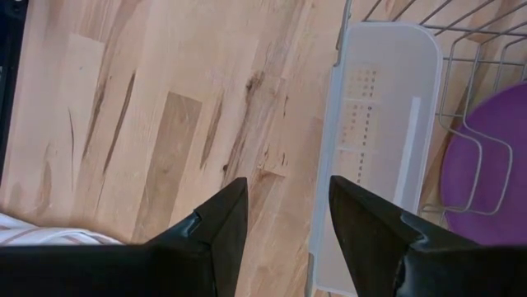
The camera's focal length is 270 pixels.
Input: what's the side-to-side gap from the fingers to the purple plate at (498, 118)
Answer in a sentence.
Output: The off-center distance of the purple plate at (498, 118) from the gripper centerline is 22.8 cm to the right.
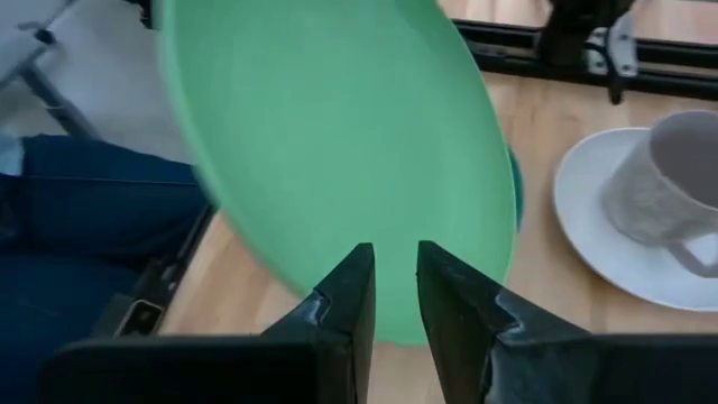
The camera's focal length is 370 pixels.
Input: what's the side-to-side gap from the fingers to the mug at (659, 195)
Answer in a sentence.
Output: The off-center distance of the mug at (659, 195) from the gripper centerline is 24.7 cm to the right.
